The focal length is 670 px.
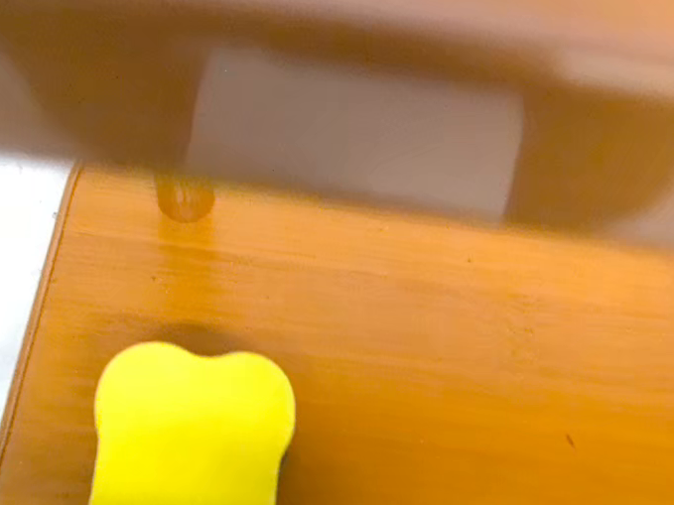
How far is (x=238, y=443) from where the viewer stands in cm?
13.0

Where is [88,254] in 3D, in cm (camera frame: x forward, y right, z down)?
(16.8, -6.4, 0.1)

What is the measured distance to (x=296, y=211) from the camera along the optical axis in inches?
7.21

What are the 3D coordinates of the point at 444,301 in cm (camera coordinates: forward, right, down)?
(17.6, 2.7, 1.3)

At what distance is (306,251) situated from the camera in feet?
0.582

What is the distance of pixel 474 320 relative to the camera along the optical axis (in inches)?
6.88

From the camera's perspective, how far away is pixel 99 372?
155 millimetres

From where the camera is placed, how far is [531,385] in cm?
16.8

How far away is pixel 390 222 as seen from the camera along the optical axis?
0.611ft

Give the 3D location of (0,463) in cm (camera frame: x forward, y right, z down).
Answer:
(14.5, -7.7, 4.5)

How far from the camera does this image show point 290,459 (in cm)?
15.0

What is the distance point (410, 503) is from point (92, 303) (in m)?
0.089

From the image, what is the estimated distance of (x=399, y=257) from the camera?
0.181 m
